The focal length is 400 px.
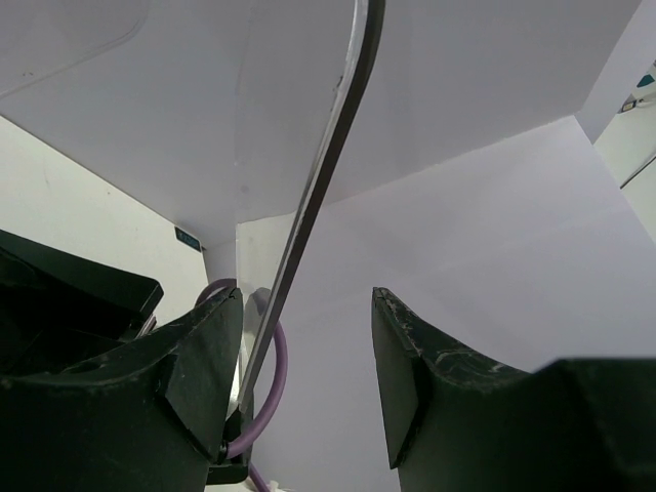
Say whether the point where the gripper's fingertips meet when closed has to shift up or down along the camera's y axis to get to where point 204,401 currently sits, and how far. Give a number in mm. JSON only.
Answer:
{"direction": "down", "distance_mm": 21}

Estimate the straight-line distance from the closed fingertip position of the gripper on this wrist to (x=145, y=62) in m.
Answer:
0.495

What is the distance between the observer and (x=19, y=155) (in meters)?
0.523

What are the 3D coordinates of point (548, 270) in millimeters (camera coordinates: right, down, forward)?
(475, 42, 831)

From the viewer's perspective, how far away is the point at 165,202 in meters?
0.802

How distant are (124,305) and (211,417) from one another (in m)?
0.108

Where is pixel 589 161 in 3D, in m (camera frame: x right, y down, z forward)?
(0.593, -0.195, 0.875)

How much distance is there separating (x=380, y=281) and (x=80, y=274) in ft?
2.527

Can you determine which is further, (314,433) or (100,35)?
(314,433)

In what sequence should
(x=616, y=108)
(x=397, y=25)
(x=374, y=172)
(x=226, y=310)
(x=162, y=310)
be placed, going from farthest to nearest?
(x=616, y=108)
(x=374, y=172)
(x=162, y=310)
(x=397, y=25)
(x=226, y=310)

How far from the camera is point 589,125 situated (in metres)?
1.158

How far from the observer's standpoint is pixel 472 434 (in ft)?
0.175

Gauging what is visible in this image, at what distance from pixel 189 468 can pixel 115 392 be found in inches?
1.65

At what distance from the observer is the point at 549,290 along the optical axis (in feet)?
2.687

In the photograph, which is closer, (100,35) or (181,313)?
(100,35)

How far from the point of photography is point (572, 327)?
78.9 centimetres

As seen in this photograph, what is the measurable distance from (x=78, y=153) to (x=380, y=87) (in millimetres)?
500

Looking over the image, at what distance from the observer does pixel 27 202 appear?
507 mm

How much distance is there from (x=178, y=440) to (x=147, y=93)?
577mm

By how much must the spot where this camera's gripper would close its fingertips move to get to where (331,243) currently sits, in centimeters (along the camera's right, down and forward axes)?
(3.3, -3.3, 82.3)

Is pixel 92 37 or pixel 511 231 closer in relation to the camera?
pixel 92 37

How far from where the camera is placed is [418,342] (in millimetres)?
90

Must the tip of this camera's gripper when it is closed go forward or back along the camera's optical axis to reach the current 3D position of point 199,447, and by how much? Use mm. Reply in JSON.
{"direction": "back", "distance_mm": 53}

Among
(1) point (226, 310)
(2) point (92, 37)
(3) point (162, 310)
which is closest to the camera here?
(1) point (226, 310)

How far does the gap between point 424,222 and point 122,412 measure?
2.995 ft

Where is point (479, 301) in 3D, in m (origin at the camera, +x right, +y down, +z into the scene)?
(0.336, 0.110, 0.849)

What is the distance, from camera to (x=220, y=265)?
40.26 inches
